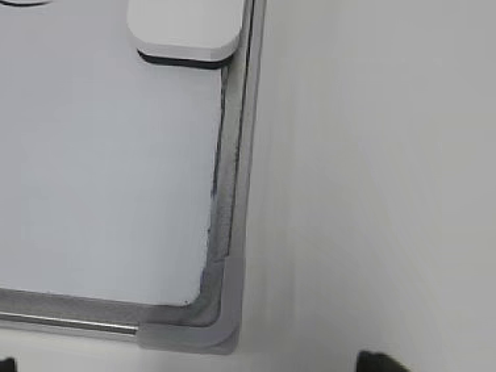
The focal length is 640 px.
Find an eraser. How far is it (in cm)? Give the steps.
Location: (186, 13)
Opposite edges: (126, 18), (242, 18)
Size in the image = 242 − 126 = 116 px
True size ≈ 6.0 cm
Depth = focal length × true size / size in the image = 640 × 6.0 / 116 = 33.1 cm
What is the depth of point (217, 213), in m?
0.322
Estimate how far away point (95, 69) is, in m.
0.355
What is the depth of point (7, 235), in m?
0.324
